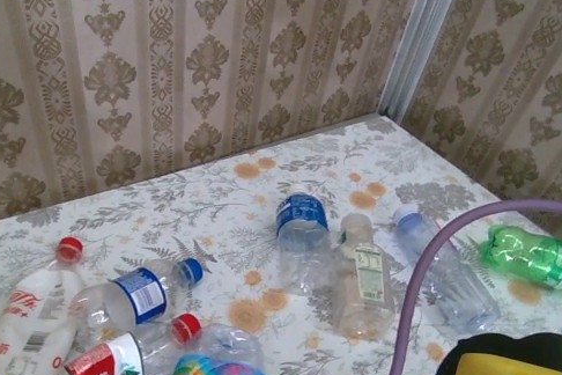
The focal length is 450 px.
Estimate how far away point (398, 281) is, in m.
0.571
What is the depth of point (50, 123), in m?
0.564
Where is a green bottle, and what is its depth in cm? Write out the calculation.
Location: (539, 258)
Endpoints: (527, 279), (540, 235)
Size in pixels = √((540 - 527)² + (279 - 235)²) = 46 px
Actual size ≈ 5.9 cm
Depth = focal length × actual size / size in pixels = 450 × 5.9 / 46 = 57.7 cm
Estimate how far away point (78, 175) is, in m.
0.634
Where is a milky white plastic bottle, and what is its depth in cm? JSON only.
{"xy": [32, 336], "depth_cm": 45.0}
